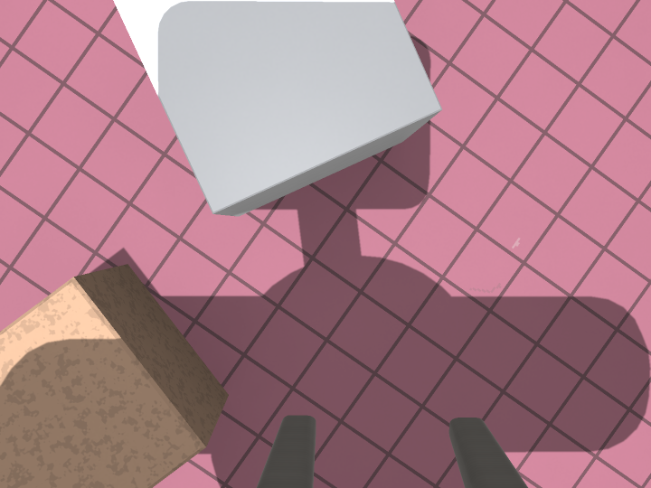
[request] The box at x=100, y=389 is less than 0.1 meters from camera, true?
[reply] no
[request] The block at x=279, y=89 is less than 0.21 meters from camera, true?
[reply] yes
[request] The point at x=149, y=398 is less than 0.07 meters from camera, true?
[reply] no
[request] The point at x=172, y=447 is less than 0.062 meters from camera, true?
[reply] no
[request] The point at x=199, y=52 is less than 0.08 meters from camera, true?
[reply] no
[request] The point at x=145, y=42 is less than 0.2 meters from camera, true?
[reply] yes
